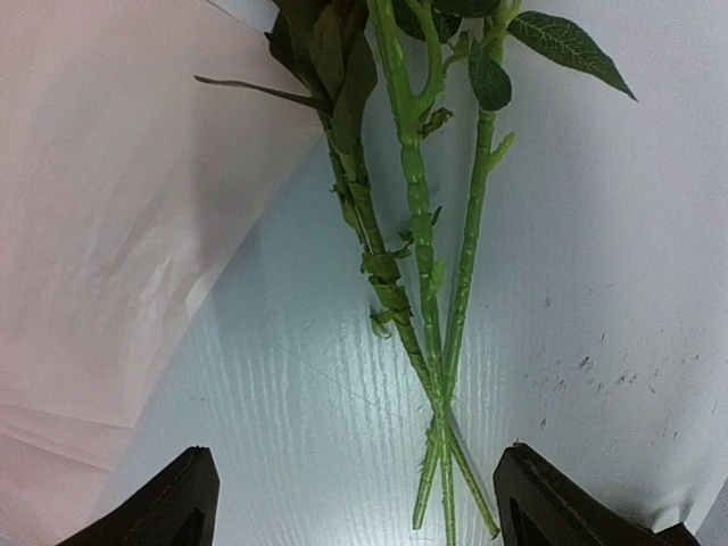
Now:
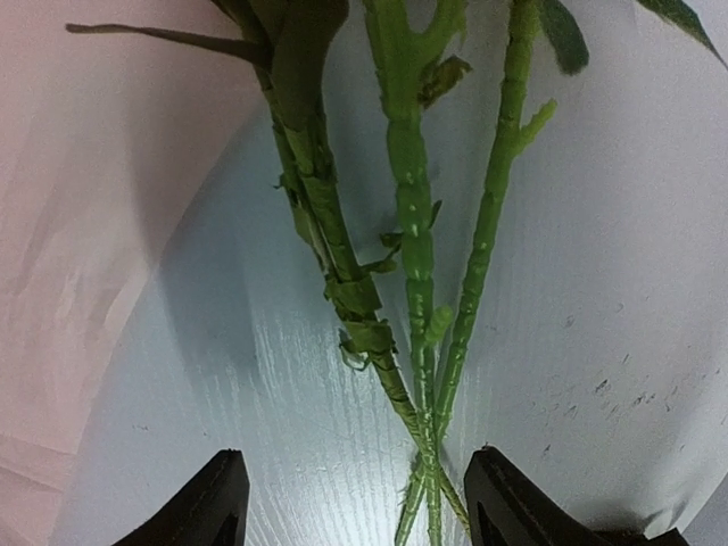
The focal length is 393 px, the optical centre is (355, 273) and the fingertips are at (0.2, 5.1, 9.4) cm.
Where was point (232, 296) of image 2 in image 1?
[290, 281]
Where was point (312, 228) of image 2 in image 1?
[354, 217]
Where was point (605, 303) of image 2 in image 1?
[577, 287]
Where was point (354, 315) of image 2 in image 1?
[381, 280]
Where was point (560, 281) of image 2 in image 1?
[536, 268]
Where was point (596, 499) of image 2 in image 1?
[601, 482]
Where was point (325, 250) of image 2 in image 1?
[362, 233]
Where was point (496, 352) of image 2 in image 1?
[490, 326]
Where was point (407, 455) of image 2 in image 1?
[423, 421]
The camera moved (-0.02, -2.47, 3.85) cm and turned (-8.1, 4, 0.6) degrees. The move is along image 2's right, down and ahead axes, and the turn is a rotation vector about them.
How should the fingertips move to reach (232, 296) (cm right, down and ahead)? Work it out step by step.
In image 1: (290, 281)
Lens distortion: small
With the camera's turn undone = (290, 281) rotated by (8.1, -4, -0.6) degrees = (261, 226)
Disparity in y = 226 − 296 = -70 px
Pixels from centre = 226 − 273 = -47 px
Depth = (focal length × move down − pixels from centre × move ahead) / disparity = (393 × (-2.47) − (-47) × 3.85) / (-70) = (-970.71 − (-180.95)) / (-70) = -789.76 / (-70) = 11.3 cm
Right of the camera ≈ -3.7 cm
Down from the camera ≈ 0.7 cm
From the fingertips = (right, down, depth) − fingertips = (-3.7, 0.7, 11.3) − (0.2, 5.1, 9.4) = (-3.9, -4.4, 1.9) cm
If I closed now, would that point be between the fingertips? no
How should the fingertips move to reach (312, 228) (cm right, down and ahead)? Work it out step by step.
In image 1: (354, 217)
Lens distortion: small
With the camera's turn undone = (354, 217) rotated by (8.1, -4, -0.6) degrees = (325, 159)
Disparity in y = 159 − 228 = -69 px
Pixels from centre = 159 − 273 = -114 px
Depth = (focal length × move down − pixels from centre × move ahead) / disparity = (393 × (-2.47) − (-114) × 3.85) / (-69) = (-970.71 − (-438.9)) / (-69) = -531.81 / (-69) = 7.7 cm
Right of the camera = (x − centre x) × depth / focal length = (312 − 355) × 7.7 / 393 = -0.8 cm
Down from the camera = (y − centre y) × depth / focal length = (228 − 273) × 7.7 / 393 = -0.9 cm
From the fingertips = (right, down, depth) − fingertips = (-0.8, -0.9, 7.7) − (0.2, 5.1, 9.4) = (-1.0, -6.0, -1.7) cm
If I closed now, would that point be between the fingertips? no
